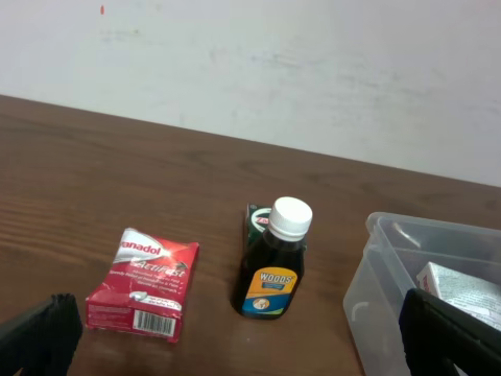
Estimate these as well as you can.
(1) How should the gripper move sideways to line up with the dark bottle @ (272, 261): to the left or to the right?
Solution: right
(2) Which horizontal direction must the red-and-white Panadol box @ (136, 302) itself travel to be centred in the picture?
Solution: right
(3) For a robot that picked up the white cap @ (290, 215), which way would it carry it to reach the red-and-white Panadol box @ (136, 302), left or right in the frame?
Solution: left
